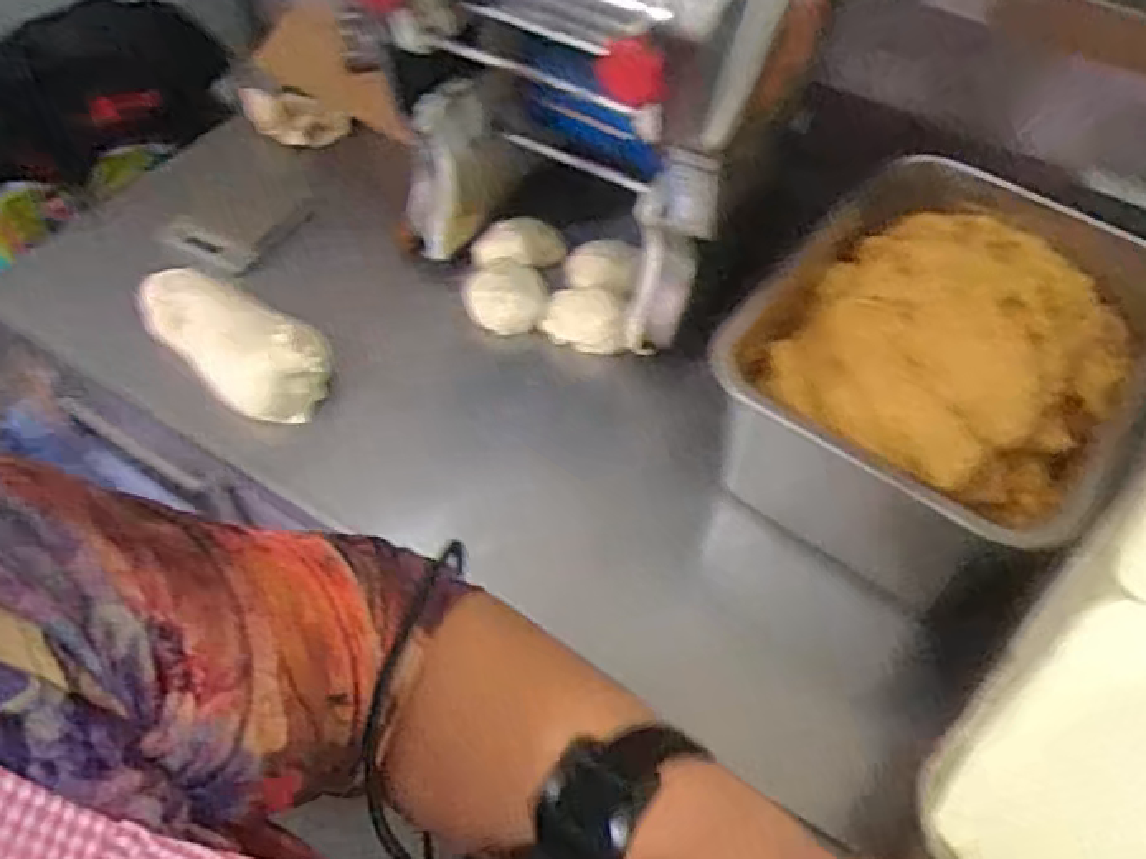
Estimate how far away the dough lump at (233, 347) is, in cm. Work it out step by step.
Endpoints: (135, 292), (327, 395)
True size ≈ 19.0 cm
Size in pixels = √((327 - 135)² + (395 - 292)²) = 218 px
Focal length ≈ 930 px
Depth = focal length × true size / size in pixels = 930 × 19.0 / 218 = 81.1 cm
